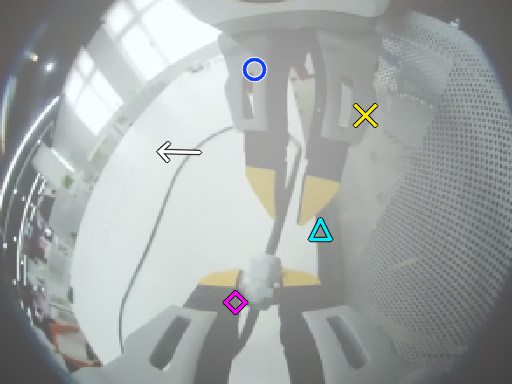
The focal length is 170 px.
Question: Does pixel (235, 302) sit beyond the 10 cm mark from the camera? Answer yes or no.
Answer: no

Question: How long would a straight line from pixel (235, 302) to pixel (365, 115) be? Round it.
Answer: My estimate is 11 cm.

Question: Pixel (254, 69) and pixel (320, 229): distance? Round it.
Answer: 19 cm or so.

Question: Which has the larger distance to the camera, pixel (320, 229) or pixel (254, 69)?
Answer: Pixel (320, 229) sits farther back.

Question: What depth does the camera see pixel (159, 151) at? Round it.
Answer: 47 cm, roughly.

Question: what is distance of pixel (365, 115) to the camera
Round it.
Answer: Somewhere near 6 cm.

